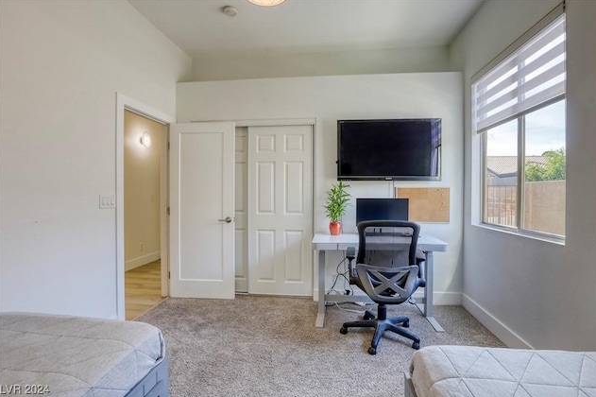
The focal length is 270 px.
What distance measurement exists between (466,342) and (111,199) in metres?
3.24

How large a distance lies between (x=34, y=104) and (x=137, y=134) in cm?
283

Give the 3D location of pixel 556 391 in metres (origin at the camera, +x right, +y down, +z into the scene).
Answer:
(0.82, 0.61, 0.85)

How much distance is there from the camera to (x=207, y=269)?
3219mm

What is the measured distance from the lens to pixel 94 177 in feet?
7.24

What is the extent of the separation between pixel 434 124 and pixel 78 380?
10.9 feet

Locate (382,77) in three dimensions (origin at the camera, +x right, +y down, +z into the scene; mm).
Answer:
(950, -1361, 3076)

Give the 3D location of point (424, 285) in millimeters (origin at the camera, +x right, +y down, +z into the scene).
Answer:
(1082, 749, 2320)

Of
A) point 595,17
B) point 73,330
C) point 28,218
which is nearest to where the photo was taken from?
point 73,330

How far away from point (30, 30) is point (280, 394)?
2766 mm

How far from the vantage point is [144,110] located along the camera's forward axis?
274 cm

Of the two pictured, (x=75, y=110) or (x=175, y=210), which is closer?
(x=75, y=110)

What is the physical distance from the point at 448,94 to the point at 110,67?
10.9 ft

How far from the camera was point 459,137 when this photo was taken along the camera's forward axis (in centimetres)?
298

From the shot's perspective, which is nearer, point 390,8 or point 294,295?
point 390,8

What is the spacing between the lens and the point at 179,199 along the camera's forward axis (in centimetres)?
323

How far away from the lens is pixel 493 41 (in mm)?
2416

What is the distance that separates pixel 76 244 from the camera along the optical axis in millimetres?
2055

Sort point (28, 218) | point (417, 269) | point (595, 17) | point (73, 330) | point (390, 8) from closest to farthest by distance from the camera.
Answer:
1. point (73, 330)
2. point (595, 17)
3. point (28, 218)
4. point (417, 269)
5. point (390, 8)

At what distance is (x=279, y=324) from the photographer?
256 centimetres

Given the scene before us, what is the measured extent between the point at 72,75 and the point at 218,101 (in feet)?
4.86

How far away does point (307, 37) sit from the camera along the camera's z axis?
3.11 meters
